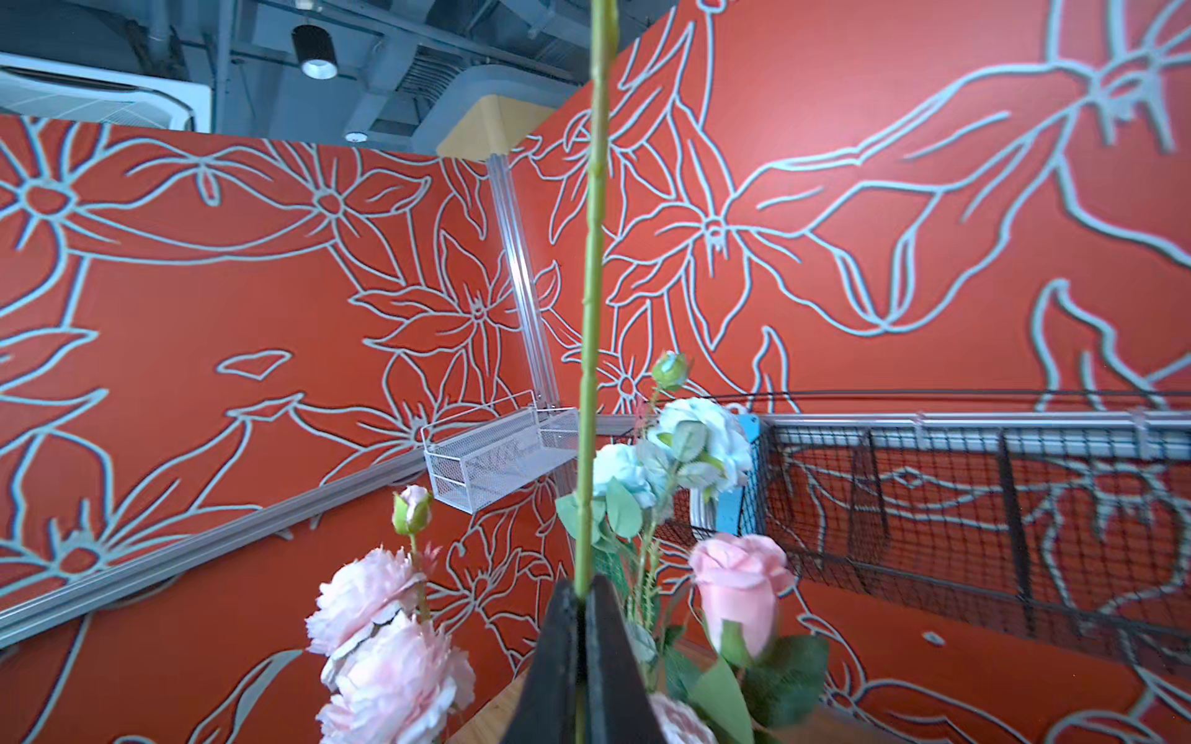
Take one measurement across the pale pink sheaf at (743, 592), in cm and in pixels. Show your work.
Actual span ≈ 5.4 cm
Endpoints: (701, 604), (794, 580)
Span in the image = √((794 − 701)² + (604 − 580)²) = 96 px
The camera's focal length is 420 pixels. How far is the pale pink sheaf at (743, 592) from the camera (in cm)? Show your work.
Depth = focal length × actual span ÷ span in the image = 420 × 5.4 ÷ 96 = 23.6 cm
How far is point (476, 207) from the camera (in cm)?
87.1
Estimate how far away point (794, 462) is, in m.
0.576
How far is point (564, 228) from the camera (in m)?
0.805
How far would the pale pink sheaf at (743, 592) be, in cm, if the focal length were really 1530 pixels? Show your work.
Depth = focal length × actual span ÷ span in the image = 1530 × 5.4 ÷ 96 = 86.1 cm
